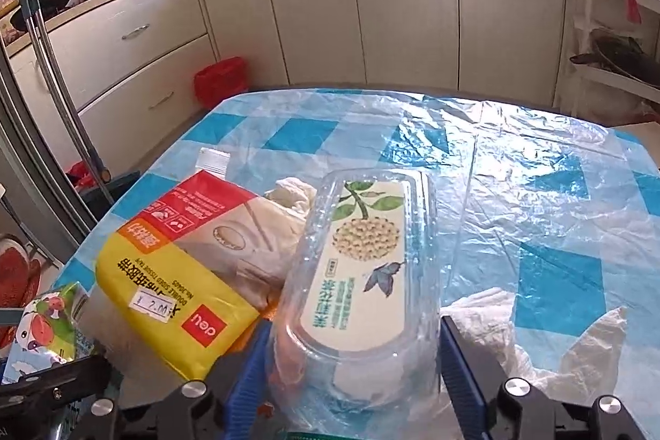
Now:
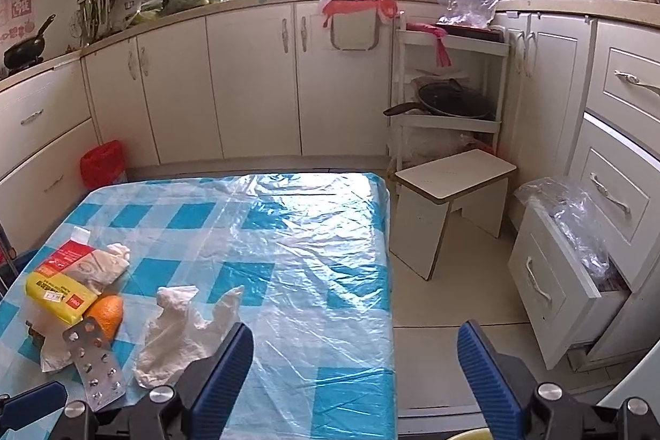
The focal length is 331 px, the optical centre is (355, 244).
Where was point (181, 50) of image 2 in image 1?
out of view
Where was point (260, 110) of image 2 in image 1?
[414, 35]
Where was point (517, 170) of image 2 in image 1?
out of view
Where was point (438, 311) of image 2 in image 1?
hidden
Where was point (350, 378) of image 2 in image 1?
out of view
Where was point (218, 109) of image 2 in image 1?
[363, 28]
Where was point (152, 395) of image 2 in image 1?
on the gripper
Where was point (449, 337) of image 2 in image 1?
hidden
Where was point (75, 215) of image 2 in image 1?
[201, 129]
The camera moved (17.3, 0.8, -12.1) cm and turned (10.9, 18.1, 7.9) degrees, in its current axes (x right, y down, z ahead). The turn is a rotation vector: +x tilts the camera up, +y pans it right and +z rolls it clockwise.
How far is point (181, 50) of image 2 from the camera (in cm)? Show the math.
Same point in image 1: out of view, so can't triangulate
Depth by eye: about 106.3 cm
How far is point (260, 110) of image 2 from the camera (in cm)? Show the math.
Same point in image 1: (414, 35)
Lens distortion: too large to triangulate
Depth by eye: about 125.0 cm
